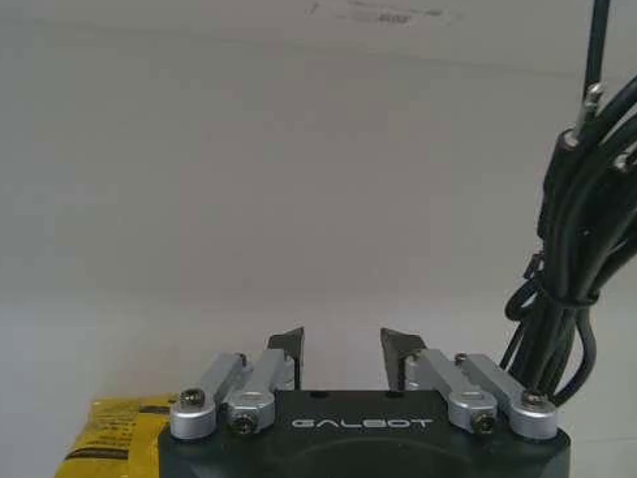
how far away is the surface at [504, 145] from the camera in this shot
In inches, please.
18.4
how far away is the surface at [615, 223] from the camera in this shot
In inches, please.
4.8
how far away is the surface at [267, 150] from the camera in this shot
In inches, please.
17.0
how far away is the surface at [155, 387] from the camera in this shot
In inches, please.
17.3
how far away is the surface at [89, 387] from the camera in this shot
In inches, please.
16.9
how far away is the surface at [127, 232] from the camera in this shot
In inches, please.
16.5
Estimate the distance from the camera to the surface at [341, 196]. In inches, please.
17.8
